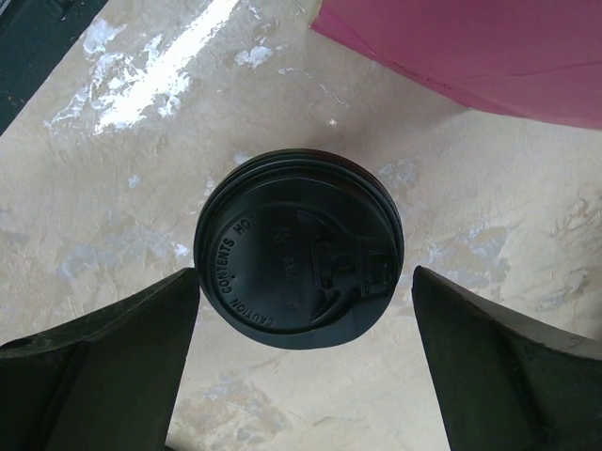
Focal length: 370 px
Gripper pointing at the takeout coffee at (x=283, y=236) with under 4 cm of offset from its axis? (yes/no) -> Yes.
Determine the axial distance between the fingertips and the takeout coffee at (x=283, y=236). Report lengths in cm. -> 0.8
